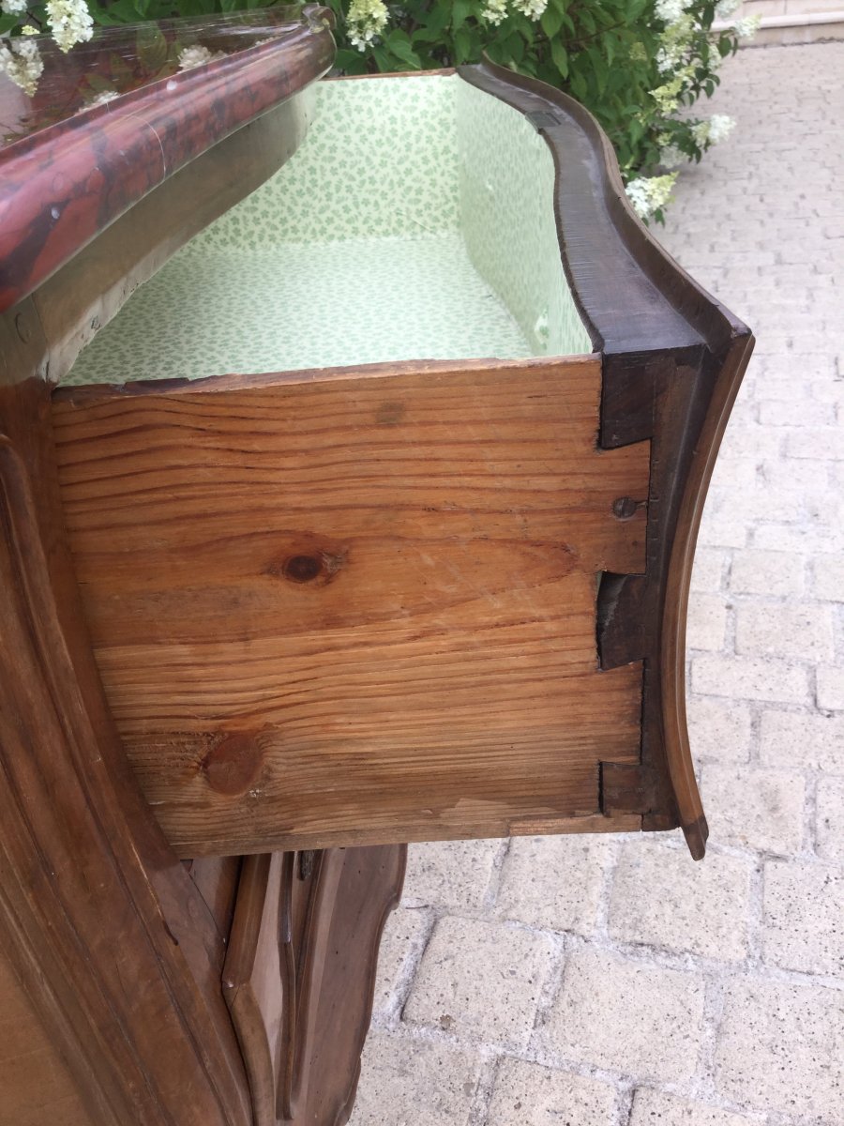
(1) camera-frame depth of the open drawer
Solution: 62.3 cm
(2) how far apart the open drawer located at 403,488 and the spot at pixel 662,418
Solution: 10.6 cm
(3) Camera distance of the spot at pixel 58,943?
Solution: 62.3 cm
